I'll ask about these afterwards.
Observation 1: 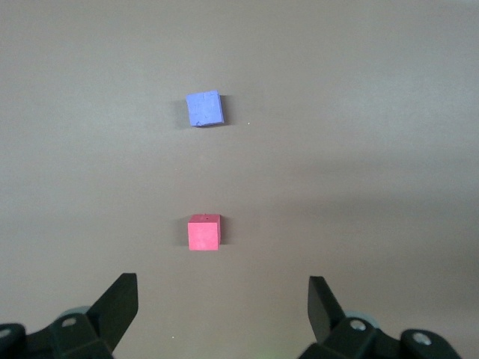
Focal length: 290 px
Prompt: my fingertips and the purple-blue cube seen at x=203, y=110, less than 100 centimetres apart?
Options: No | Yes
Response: Yes

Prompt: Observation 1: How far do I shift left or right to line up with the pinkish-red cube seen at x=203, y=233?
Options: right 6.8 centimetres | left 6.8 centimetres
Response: left 6.8 centimetres

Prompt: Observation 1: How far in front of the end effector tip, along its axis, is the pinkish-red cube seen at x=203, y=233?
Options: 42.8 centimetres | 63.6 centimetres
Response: 42.8 centimetres

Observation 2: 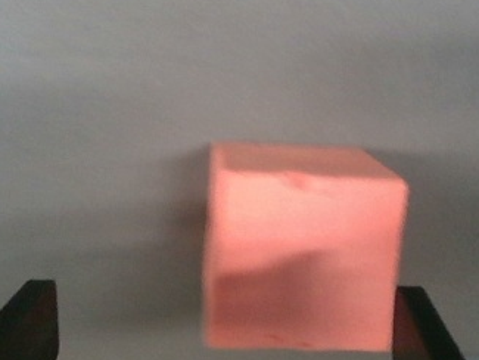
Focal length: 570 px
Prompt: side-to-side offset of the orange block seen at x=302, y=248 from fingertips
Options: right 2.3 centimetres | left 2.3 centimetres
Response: right 2.3 centimetres

